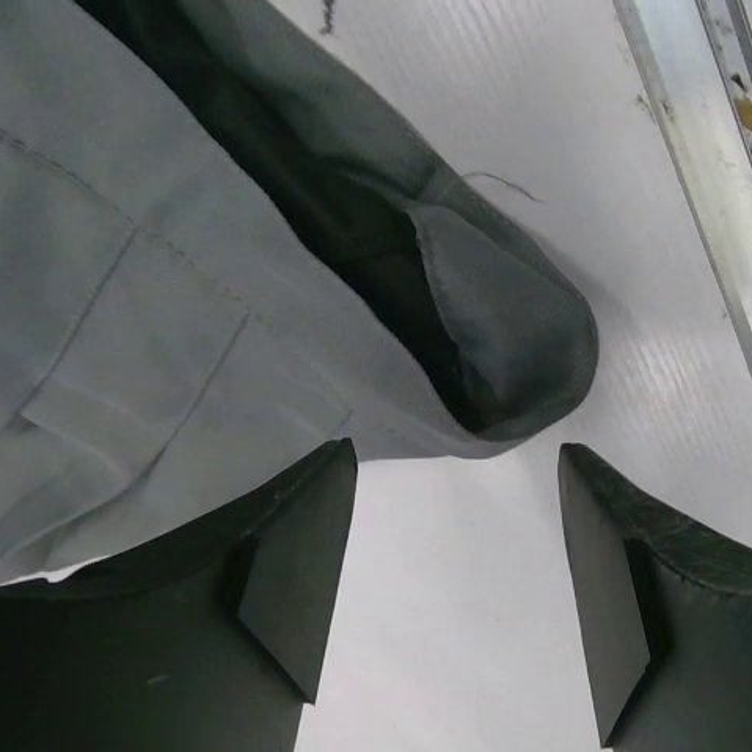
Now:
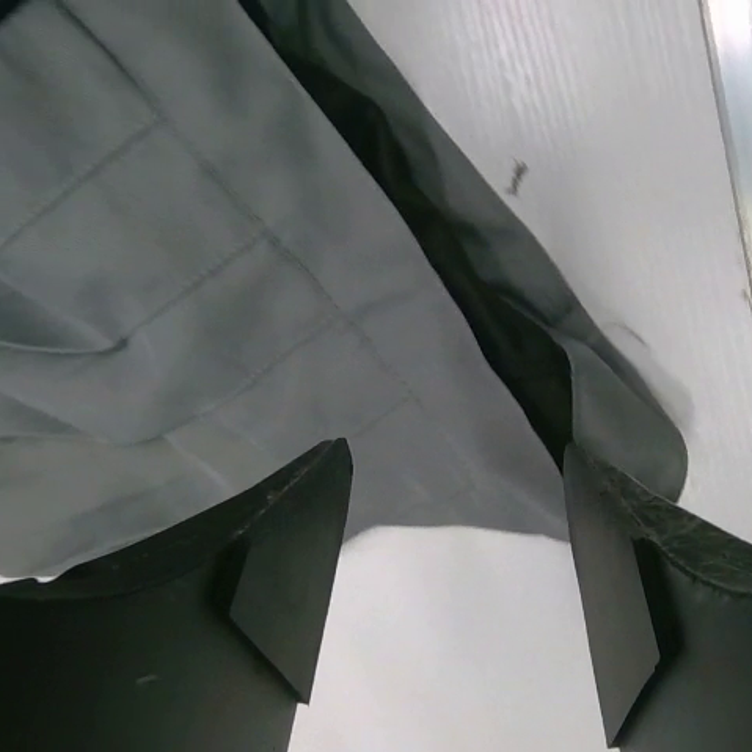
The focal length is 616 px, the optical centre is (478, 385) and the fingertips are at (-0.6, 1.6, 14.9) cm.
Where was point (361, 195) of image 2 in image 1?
[102, 58]
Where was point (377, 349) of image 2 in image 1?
[194, 263]
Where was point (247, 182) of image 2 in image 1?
out of view
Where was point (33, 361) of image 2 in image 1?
out of view
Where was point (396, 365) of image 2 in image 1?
[221, 278]
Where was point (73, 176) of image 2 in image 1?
out of view
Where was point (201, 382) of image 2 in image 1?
[17, 344]
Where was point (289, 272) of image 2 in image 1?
[54, 183]
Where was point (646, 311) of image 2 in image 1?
[519, 153]
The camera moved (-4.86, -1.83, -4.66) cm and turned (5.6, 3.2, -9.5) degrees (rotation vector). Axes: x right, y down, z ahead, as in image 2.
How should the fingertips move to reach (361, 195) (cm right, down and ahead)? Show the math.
Match in image 1: (102, 58)
Lens distortion: small
Corrected for the turn = (102, 58) rotated by (-5.6, -3.2, 9.5) degrees = (128, 64)
Disparity in x = 128 - 361 = -233 px
Pixels from centre = 128 - 478 = -350 px
Depth = (focal length * move right - pixels from centre * move ahead) / disparity = (616 * (-4.86) - (-350) * (-4.66)) / (-233) = (-2993.76 - 1631) / (-233) = -4624.76 / (-233) = 19.8 cm
Right of the camera = (x - centre x) * depth / focal length = (361 - 478) * 19.8 / 616 = -3.8 cm
Down from the camera = (y - centre y) * depth / focal length = (195 - 385) * 19.8 / 616 = -6.1 cm
From the fingertips = (right, down, depth) - fingertips = (-3.8, -6.1, 19.8) - (-0.6, 1.6, 14.9) = (-3.2, -7.7, 4.9) cm
Between the fingers? no
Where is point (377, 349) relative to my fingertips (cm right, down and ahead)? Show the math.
Match in image 1: (194, 263)
Lens distortion: small
Corrected for the turn = (194, 263) rotated by (-5.6, -3.2, 9.5) degrees = (177, 274)
Disparity in x = 177 - 377 = -200 px
Pixels from centre = 177 - 478 = -301 px
Depth = (focal length * move right - pixels from centre * move ahead) / disparity = (616 * (-4.86) - (-301) * (-4.66)) / (-200) = (-2993.76 - 1402.66) / (-200) = -4396.42 / (-200) = 22.0 cm
Right of the camera = (x - centre x) * depth / focal length = (377 - 478) * 22.0 / 616 = -3.6 cm
Down from the camera = (y - centre y) * depth / focal length = (349 - 385) * 22.0 / 616 = -1.3 cm
From the fingertips = (right, down, depth) - fingertips = (-3.6, -1.3, 22.0) - (-0.6, 1.6, 14.9) = (-3.0, -2.9, 7.1) cm
Between the fingers? no
